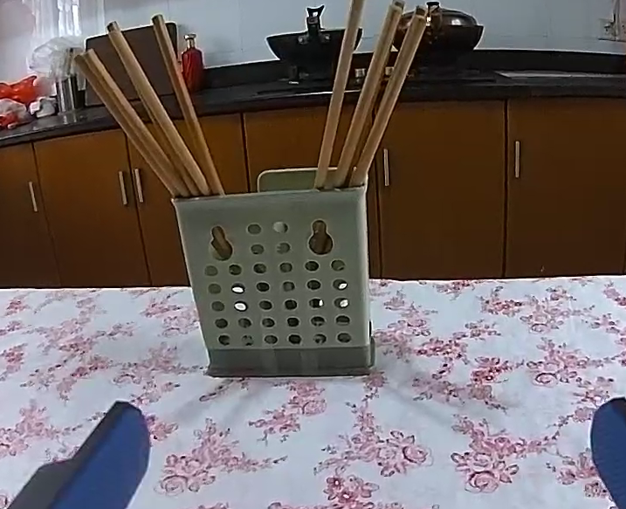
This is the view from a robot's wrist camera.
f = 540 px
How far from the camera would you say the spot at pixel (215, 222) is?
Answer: 34.5 centimetres
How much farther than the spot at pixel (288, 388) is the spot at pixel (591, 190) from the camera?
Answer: 103.3 centimetres
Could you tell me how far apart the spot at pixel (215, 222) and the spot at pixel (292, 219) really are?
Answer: 5.1 centimetres
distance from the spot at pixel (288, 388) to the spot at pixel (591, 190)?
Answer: 134.9 centimetres
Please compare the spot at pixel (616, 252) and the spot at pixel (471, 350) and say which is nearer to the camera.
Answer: the spot at pixel (471, 350)
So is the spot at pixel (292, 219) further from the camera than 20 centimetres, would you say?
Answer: yes
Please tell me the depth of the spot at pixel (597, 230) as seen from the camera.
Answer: 143.8 centimetres
